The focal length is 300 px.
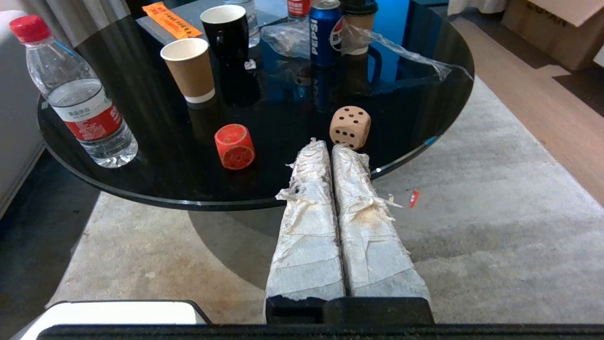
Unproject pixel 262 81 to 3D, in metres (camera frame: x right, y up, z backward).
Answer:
(-0.081, 0.183, -0.618)

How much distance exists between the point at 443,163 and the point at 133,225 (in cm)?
100.7

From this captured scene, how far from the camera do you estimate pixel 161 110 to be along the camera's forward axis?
0.57m

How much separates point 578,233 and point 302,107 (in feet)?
2.77

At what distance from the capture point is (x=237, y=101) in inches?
22.60

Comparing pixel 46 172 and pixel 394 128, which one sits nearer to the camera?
pixel 394 128

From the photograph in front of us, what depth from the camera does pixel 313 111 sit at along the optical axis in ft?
1.78

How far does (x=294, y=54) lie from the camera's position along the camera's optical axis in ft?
2.19

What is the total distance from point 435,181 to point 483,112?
0.45m

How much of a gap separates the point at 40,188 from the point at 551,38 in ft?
7.31

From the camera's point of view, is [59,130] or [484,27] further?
[484,27]

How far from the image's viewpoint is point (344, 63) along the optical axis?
64.4 cm

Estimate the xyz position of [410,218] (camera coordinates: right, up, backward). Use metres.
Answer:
(0.309, -0.136, -0.868)

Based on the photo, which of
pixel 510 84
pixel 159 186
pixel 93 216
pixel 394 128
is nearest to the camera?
pixel 159 186

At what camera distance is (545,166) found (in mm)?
983

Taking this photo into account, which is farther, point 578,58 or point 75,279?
point 578,58

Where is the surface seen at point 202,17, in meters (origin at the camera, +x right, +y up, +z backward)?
(-0.198, 0.305, -0.599)

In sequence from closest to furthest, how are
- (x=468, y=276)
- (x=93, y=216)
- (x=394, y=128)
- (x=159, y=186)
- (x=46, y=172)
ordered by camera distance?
(x=159, y=186) < (x=394, y=128) < (x=468, y=276) < (x=93, y=216) < (x=46, y=172)

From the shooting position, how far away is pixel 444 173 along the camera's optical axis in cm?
97.7

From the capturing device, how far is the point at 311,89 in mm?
587

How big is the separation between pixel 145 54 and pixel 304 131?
489mm

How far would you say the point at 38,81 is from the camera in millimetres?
363

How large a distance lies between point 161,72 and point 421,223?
76.7cm
